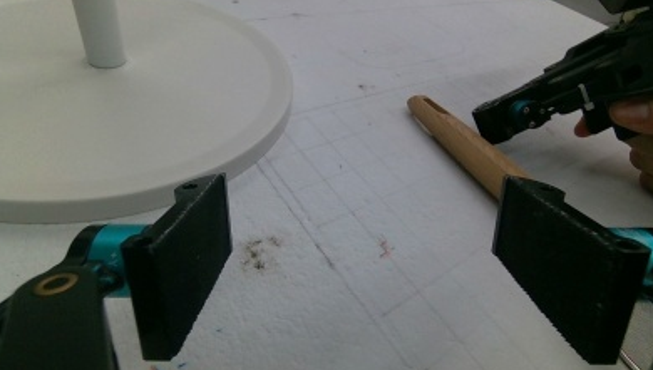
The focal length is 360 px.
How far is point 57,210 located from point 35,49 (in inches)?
4.64

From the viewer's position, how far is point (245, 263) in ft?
0.48

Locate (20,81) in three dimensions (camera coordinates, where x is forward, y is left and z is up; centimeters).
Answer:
(17.9, 15.2, 5.2)

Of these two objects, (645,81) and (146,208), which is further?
(645,81)

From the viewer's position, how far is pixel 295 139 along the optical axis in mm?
208

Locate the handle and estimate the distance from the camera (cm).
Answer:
[462,146], 21.2 cm

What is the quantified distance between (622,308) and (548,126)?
25.2 centimetres

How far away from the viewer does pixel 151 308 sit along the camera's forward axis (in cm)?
6.7

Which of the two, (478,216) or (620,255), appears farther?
(478,216)

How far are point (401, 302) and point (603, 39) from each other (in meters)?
0.21

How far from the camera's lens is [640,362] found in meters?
0.15

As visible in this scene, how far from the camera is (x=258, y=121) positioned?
19.5cm

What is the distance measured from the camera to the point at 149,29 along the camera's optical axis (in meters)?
0.24

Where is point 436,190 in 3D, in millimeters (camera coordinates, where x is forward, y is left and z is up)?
(201, -61, -3)

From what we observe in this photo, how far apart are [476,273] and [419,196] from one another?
0.159ft

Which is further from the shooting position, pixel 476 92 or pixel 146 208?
pixel 476 92

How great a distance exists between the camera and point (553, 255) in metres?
0.08

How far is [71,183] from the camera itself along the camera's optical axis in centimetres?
14.5
